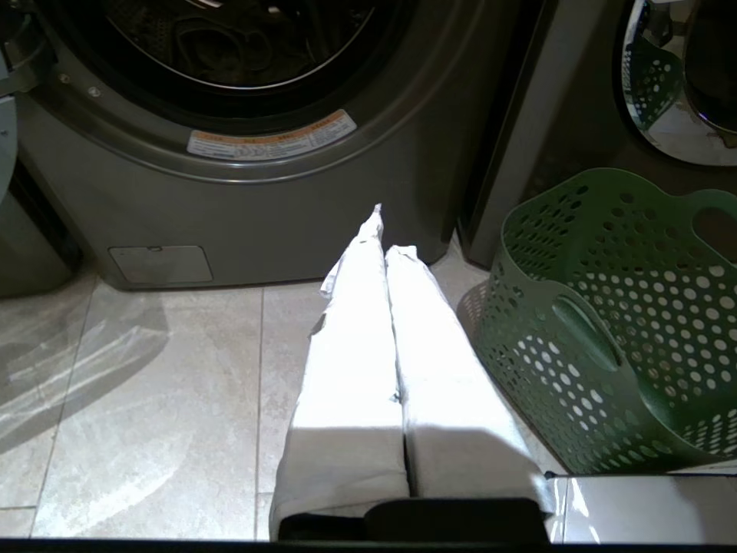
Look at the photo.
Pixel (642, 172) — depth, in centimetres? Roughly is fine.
79 centimetres
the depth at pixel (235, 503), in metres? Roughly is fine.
0.74 metres
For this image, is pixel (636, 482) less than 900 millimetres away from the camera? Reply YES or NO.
YES
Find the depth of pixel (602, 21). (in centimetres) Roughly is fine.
59 centimetres
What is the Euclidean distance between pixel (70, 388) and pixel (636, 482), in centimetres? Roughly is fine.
84 centimetres
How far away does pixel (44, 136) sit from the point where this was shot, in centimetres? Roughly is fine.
61 centimetres
